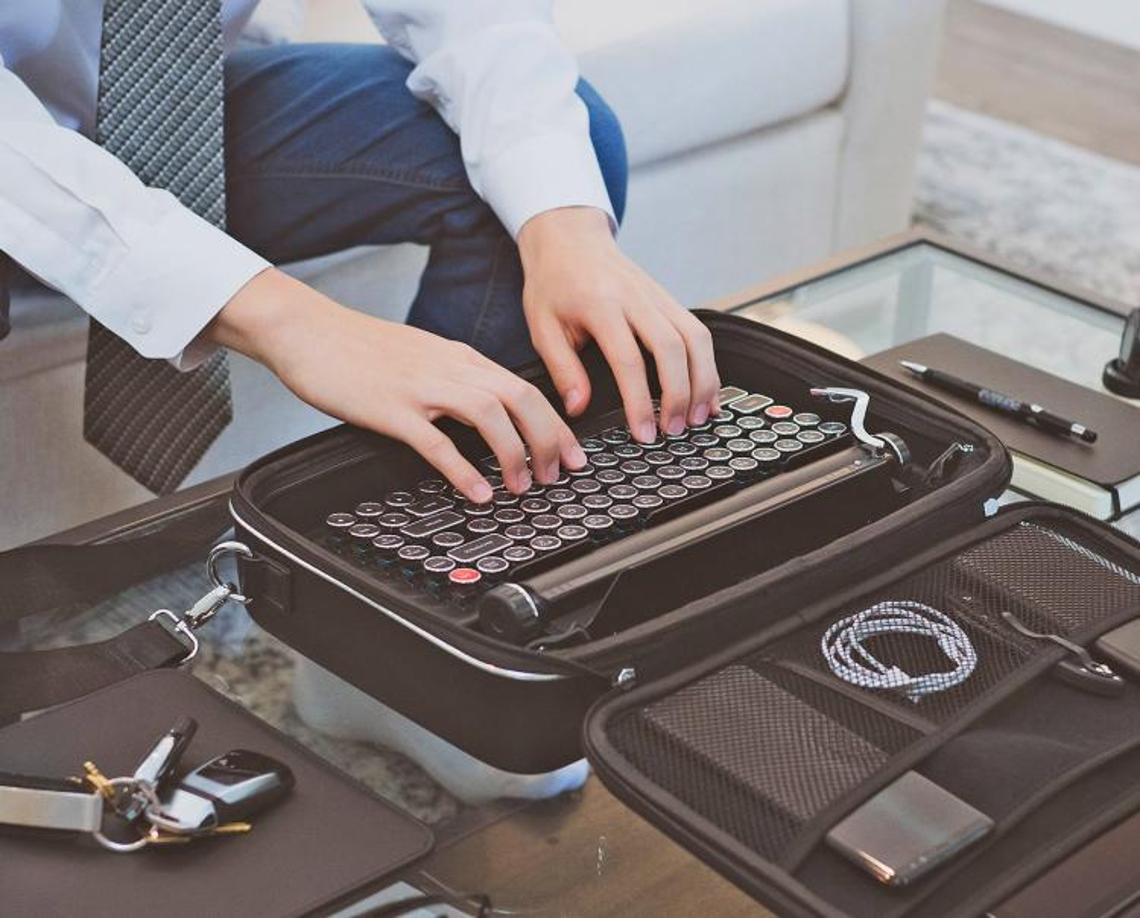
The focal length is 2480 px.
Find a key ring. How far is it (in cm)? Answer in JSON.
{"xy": [149, 803], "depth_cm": 117.1}
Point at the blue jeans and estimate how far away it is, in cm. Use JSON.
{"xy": [377, 181], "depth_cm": 175.3}
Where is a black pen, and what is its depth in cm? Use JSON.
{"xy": [1003, 403], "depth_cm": 162.6}
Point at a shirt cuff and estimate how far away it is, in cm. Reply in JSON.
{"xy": [172, 286], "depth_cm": 147.5}
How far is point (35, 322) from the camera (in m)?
1.797
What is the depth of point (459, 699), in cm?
122.6
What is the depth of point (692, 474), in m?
1.382
